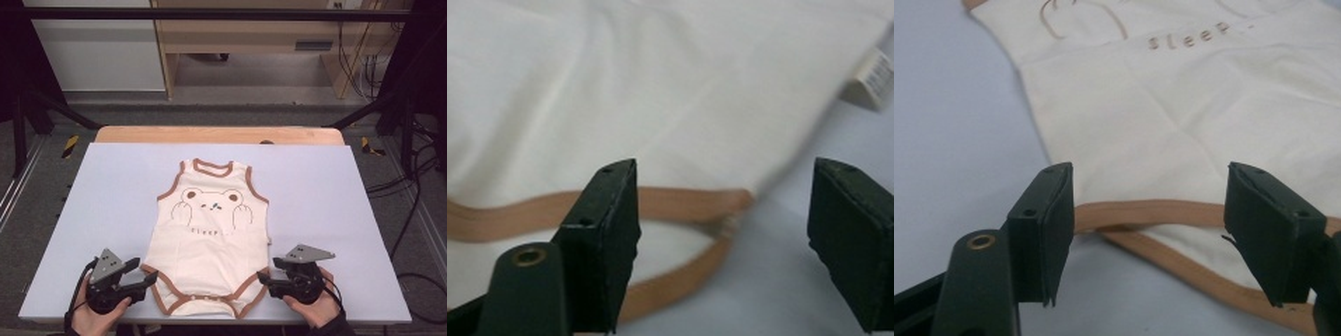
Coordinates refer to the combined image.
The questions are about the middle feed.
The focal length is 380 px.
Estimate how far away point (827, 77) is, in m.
0.156
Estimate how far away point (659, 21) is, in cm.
19.2
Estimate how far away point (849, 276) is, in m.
0.079
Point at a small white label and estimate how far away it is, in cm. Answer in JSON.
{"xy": [872, 79], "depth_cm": 15.0}
